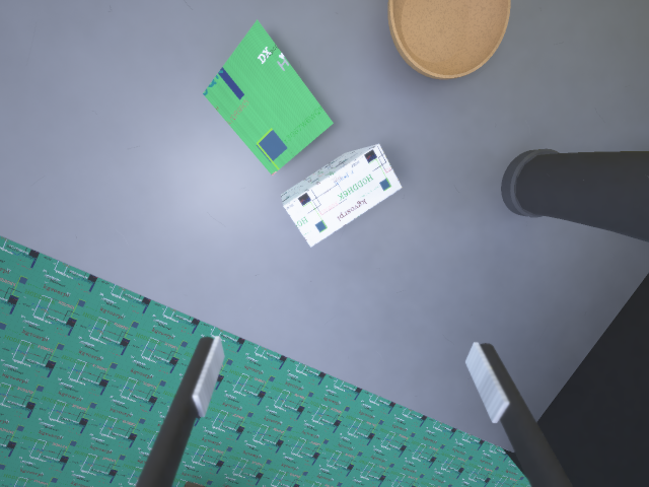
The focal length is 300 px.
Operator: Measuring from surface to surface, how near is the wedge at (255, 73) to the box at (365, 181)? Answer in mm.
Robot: Approx. 24 mm.
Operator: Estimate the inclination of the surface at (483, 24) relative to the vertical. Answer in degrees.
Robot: Approx. 46 deg.
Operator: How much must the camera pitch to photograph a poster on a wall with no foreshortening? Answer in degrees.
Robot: Approx. 74 deg.
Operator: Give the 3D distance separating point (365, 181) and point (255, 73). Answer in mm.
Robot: Approx. 167 mm.
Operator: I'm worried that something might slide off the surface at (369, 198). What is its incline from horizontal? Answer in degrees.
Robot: Approx. 0 deg.
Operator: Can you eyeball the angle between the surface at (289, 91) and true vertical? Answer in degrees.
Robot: Approx. 57 deg.
